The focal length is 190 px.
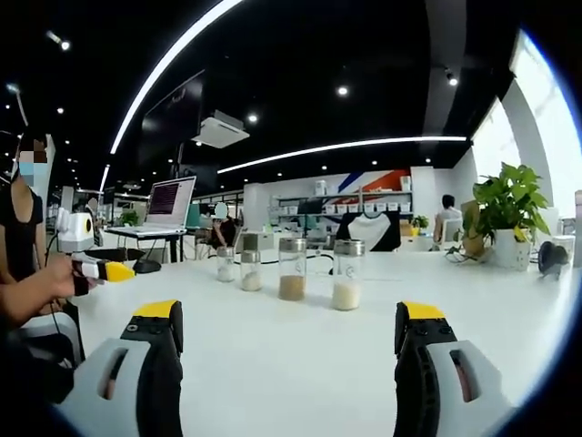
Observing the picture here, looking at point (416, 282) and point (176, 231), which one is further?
point (176, 231)

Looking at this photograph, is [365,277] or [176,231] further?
[176,231]

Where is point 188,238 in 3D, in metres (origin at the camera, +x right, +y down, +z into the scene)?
(-1.218, 0.239, 2.119)

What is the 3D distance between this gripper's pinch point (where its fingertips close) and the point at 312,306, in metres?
0.218

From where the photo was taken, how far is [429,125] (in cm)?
271.2

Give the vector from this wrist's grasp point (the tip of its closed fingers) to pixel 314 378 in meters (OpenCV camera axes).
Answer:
(0.013, 0.094, 0.005)

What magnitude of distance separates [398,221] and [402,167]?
14.626 feet

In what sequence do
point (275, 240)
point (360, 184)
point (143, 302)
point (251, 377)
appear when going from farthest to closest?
point (360, 184), point (275, 240), point (143, 302), point (251, 377)

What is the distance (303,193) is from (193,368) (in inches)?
225.01

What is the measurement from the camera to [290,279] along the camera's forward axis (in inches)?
13.76

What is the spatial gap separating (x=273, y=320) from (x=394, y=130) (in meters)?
4.254

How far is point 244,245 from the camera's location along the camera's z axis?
394.8cm

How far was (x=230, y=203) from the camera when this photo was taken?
5580 millimetres

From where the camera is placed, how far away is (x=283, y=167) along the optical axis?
18.616ft

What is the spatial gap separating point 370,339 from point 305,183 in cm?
572.7

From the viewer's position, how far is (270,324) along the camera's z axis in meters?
0.249

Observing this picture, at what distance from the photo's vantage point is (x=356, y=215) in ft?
4.200

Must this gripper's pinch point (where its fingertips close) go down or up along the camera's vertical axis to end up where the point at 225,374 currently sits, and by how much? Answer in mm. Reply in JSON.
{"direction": "down", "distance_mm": 94}

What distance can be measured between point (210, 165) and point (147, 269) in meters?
1.786

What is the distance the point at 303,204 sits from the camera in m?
4.091

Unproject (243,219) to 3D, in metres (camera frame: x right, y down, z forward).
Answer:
(-1.338, 0.042, 5.579)

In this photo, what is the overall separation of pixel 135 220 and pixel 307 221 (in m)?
3.224

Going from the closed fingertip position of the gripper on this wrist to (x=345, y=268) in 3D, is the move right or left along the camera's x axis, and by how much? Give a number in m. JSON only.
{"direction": "right", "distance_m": 0.080}

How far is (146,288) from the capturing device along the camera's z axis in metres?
0.321

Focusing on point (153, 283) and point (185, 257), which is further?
point (185, 257)

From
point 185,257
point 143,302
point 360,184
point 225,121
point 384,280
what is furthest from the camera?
point 360,184

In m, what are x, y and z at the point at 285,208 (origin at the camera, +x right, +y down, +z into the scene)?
(-0.108, -0.287, 5.830)
